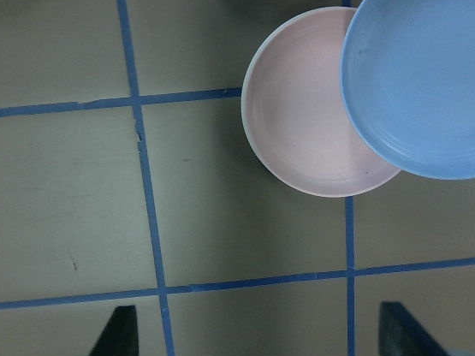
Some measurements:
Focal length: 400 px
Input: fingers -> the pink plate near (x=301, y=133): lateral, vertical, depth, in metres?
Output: 0.074 to the right / 0.065 up / 0.309 forward
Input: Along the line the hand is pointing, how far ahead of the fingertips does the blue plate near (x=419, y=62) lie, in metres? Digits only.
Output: 0.245
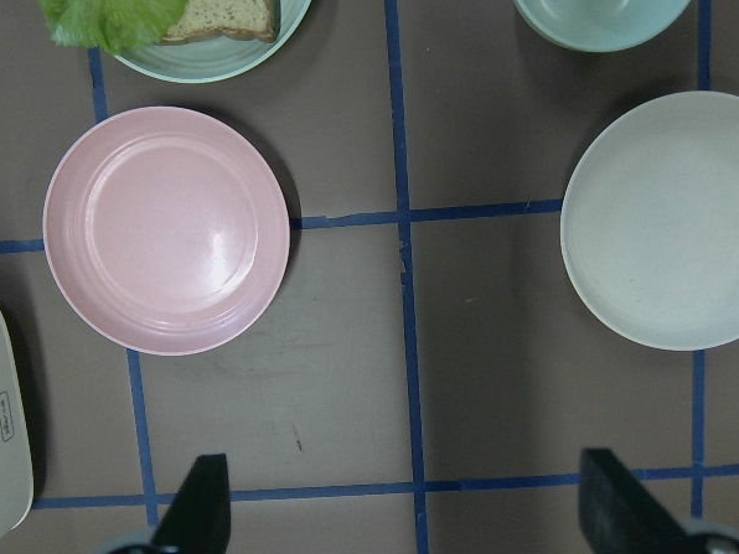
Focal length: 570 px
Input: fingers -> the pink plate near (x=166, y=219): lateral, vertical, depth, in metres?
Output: 0.173 to the left / 0.053 up / 0.327 forward
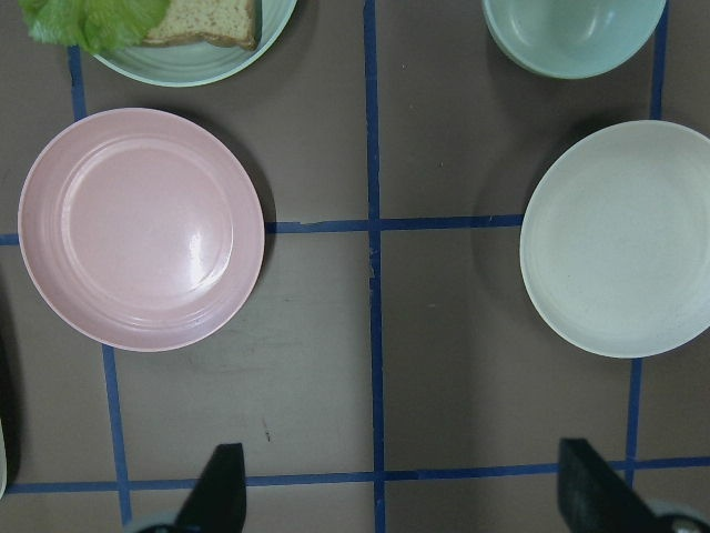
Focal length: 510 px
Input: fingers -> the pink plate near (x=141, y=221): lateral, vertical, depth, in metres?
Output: 0.200 to the left / 0.065 up / 0.289 forward
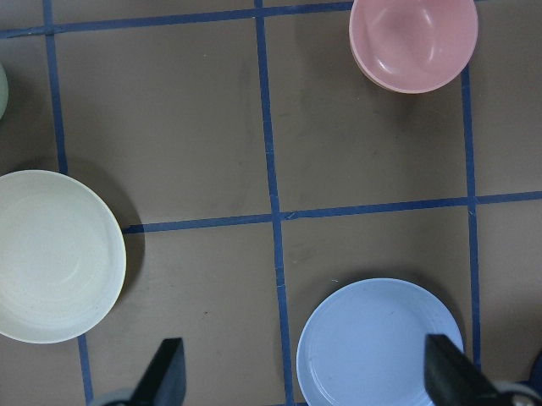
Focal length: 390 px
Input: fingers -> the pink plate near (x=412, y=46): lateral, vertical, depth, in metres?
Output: 0.149 to the right / 0.205 up / 0.320 forward
